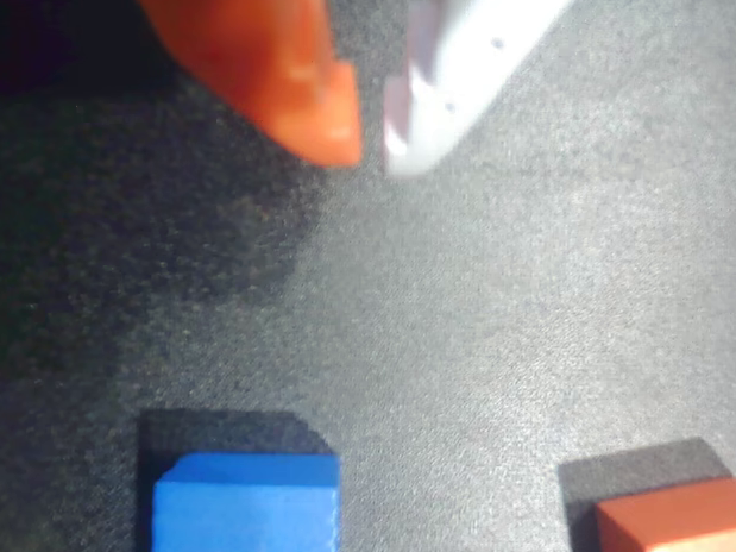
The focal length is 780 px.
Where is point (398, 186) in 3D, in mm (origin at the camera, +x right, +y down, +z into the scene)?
(7, -20, 175)

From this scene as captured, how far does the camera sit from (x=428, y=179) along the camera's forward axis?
17.6cm

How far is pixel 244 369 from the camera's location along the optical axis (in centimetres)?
17.2

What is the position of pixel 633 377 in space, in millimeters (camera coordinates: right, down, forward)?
(61, 24, 177)

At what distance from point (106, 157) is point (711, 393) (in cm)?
14.9

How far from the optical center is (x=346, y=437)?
0.173m

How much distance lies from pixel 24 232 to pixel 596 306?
12.9 cm

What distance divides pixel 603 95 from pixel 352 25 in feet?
0.199

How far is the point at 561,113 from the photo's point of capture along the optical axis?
178mm

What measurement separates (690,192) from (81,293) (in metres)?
0.141

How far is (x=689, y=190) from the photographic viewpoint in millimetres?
179

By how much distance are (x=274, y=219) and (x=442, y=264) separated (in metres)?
0.039

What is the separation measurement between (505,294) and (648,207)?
1.57 inches

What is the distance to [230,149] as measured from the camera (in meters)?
0.173

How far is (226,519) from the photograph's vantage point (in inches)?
5.87

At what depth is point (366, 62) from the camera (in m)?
0.174

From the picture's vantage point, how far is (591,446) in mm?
176

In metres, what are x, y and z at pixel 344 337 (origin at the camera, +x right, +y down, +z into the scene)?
(-0.005, 0.014, 0.173)
